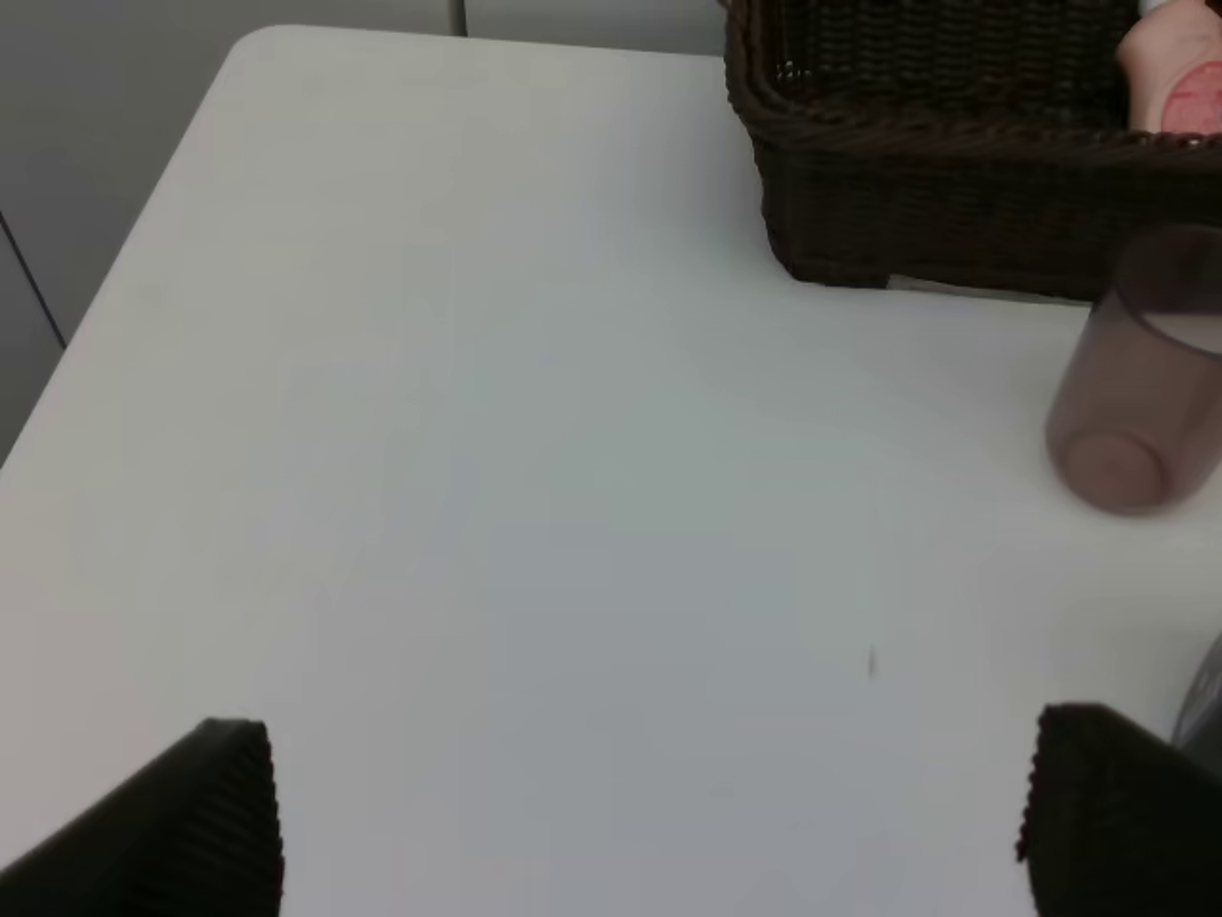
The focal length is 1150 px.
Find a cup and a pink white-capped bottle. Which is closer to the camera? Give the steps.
Cup: at (1135, 421), depth ≈ 41.9 cm
Pink white-capped bottle: at (1169, 56), depth ≈ 53.2 cm
Comparison: 41.9 < 53.2
Answer: cup
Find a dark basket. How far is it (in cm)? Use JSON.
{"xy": [944, 142], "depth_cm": 44.7}
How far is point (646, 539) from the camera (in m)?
0.447
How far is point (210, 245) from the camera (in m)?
0.541
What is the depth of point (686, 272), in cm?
54.2
